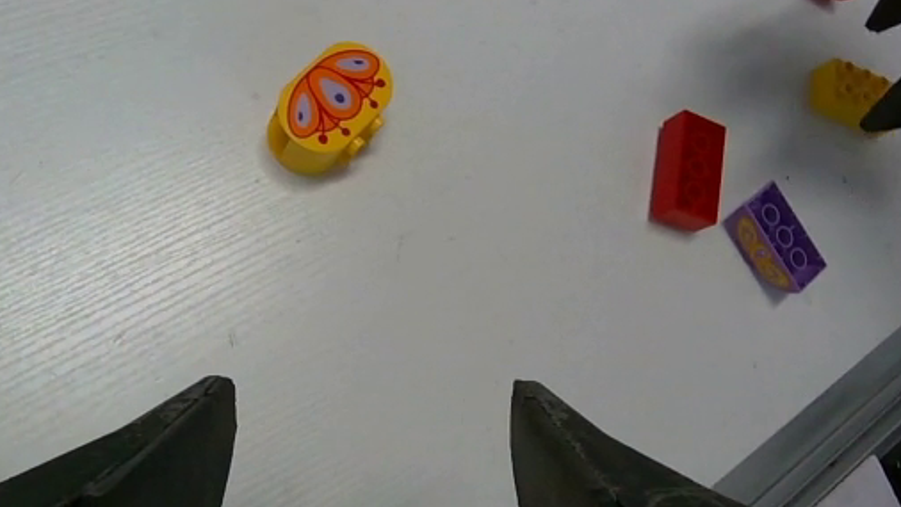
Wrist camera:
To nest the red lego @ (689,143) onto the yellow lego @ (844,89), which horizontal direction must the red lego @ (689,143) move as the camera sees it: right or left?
Right
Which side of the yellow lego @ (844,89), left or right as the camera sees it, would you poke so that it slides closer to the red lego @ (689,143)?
Right
